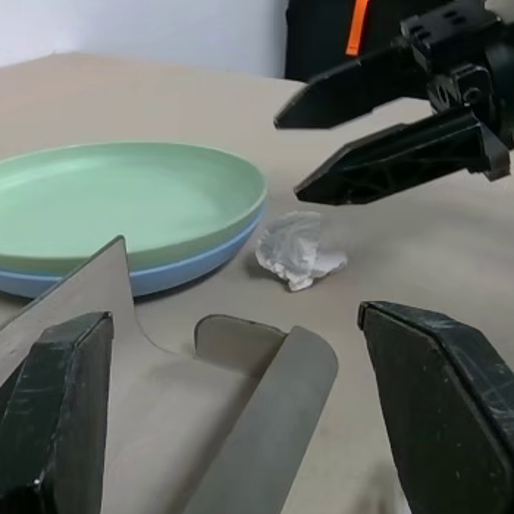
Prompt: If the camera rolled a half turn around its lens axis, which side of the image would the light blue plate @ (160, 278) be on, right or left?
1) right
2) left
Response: 1

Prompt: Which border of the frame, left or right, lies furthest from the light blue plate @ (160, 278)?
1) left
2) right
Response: 2

